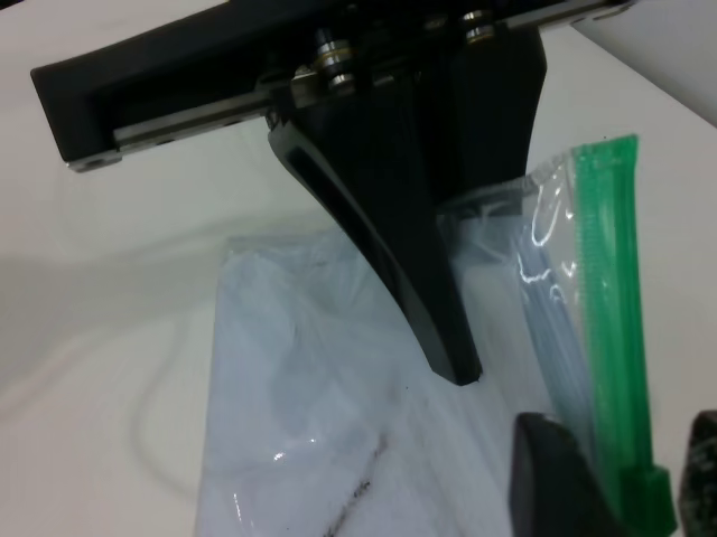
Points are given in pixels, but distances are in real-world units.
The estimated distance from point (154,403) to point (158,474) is 0.038 metres.
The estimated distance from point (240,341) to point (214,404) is 0.036 metres.
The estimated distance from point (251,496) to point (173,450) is 0.047 metres.
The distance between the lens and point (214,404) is 0.340 metres.
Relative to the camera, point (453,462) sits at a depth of 0.297 metres.
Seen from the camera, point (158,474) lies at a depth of 0.323 metres.
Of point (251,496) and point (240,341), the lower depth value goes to point (251,496).
